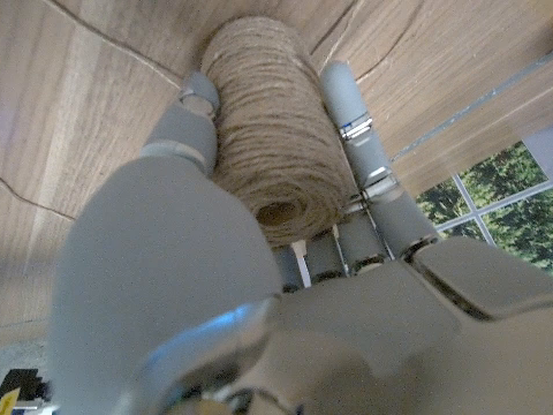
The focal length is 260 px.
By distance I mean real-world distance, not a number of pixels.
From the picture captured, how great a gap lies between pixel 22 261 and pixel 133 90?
0.29 m

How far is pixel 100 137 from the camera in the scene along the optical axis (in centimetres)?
18.8

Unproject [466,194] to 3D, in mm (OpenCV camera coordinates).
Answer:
(390, -25, 521)

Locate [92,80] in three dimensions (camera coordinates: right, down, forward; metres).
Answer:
(-0.106, -0.068, 0.153)

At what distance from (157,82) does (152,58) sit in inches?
0.60

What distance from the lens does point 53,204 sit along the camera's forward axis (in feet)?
0.78

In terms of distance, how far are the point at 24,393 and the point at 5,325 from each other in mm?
408

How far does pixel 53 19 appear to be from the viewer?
123mm

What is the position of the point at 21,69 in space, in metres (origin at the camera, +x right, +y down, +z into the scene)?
(-0.132, -0.066, 0.138)

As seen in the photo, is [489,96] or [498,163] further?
[498,163]

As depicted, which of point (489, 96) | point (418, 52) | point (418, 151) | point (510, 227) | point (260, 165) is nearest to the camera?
point (260, 165)

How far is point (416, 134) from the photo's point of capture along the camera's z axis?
1.069ft

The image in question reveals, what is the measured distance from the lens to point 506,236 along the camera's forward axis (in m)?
0.47

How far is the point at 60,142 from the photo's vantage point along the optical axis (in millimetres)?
182

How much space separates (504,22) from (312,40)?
167mm

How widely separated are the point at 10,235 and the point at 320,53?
33.0 centimetres

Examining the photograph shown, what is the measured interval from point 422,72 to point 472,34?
0.132ft

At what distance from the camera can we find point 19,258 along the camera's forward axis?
0.30m

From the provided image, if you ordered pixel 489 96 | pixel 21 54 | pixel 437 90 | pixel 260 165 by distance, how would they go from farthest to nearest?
pixel 489 96 → pixel 437 90 → pixel 21 54 → pixel 260 165

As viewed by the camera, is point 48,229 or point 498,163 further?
point 498,163

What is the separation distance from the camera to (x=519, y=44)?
236 mm

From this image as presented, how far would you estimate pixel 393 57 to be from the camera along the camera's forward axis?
0.20 m

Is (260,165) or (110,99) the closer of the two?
(260,165)
